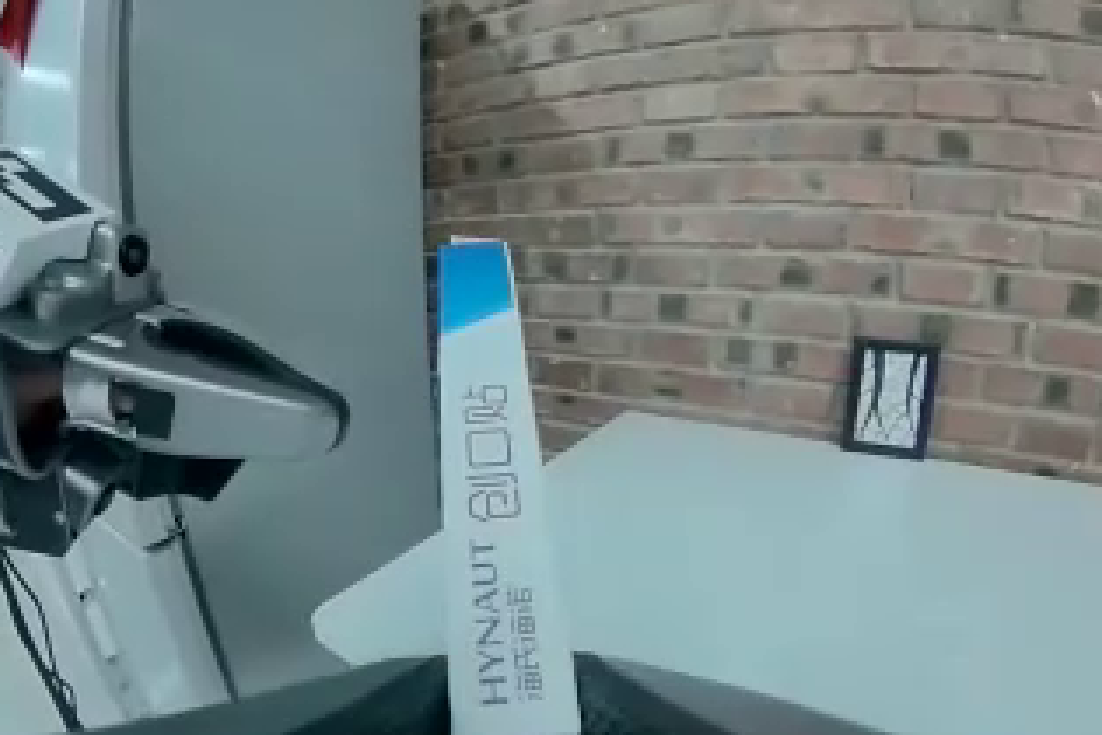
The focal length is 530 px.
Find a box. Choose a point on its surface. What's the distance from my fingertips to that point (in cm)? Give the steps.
Where the fingertips would meet: at (488, 654), depth: about 10.7 cm
Box: at (495, 547), depth: about 11.1 cm
Forward = object depth - fingertip depth = 11.1 - 10.7 = 0.4 cm
Right of the fingertips: about 0.1 cm
Down from the fingertips: about -2.3 cm
Straight-line distance = sqrt(forward^2 + right^2 + down^2) = sqrt(0.4^2 + 0.1^2 + (-2.3)^2) = 2.3 cm
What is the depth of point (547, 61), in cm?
77.1
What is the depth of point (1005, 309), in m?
0.53
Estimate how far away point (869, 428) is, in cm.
63.2
